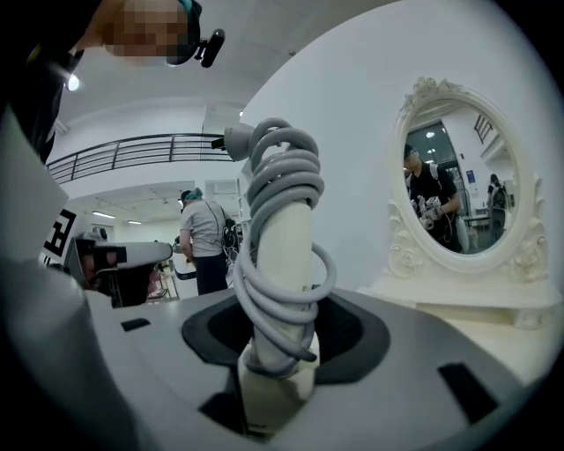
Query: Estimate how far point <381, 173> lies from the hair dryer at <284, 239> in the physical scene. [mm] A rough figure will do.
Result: approximately 632 mm
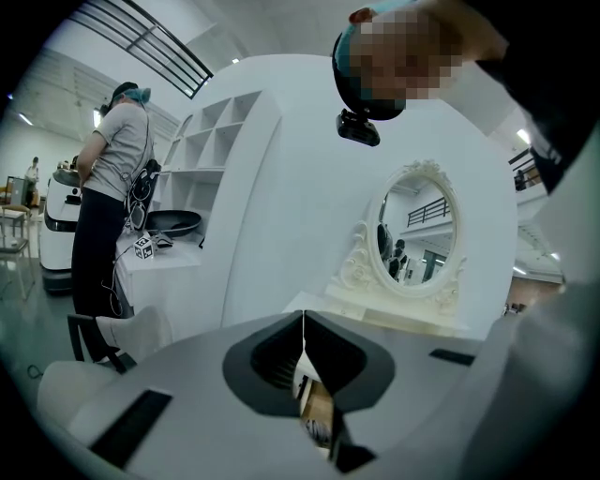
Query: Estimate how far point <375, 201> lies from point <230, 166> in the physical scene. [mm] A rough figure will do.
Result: approximately 747 mm
